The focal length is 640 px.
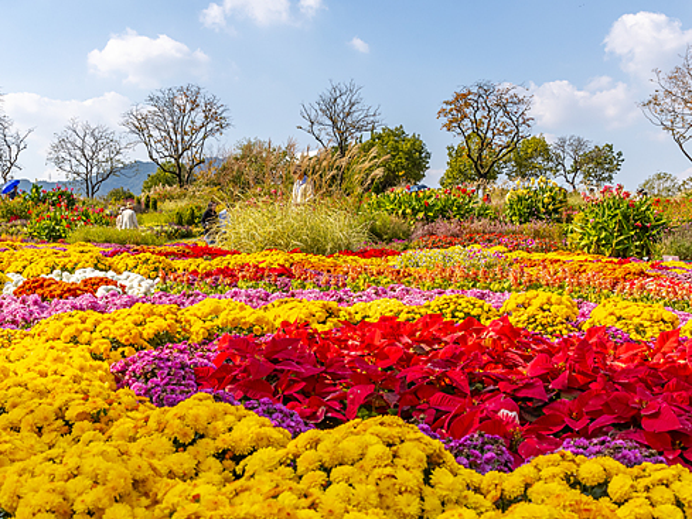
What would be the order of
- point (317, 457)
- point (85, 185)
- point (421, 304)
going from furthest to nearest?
point (85, 185) → point (421, 304) → point (317, 457)

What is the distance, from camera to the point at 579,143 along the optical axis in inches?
2258

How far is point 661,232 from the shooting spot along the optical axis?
49.2ft

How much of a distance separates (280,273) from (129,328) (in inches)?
156

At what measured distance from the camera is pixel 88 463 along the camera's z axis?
5.81 feet

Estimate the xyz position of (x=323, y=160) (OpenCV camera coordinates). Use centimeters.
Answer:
(-65, -245, 1649)

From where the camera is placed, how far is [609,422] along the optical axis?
9.14ft

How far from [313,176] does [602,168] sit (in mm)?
46388

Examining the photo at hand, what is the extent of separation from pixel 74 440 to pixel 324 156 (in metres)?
14.8

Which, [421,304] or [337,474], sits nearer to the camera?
[337,474]

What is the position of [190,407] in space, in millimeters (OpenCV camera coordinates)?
(-571, 542, 2233)

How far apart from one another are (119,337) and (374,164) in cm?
1520

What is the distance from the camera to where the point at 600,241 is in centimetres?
1206

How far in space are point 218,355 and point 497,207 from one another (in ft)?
57.2

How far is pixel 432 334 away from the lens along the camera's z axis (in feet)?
12.0

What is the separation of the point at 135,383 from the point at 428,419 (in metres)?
1.46

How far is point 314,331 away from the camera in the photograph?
12.7 ft

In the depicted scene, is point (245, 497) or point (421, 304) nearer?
point (245, 497)

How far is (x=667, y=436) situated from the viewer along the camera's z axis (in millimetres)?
2722

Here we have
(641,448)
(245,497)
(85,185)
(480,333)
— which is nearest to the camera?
(245,497)

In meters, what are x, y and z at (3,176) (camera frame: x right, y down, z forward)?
(-25.79, -6.35, 45.79)

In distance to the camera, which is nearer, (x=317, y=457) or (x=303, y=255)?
(x=317, y=457)

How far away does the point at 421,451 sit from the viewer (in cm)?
202
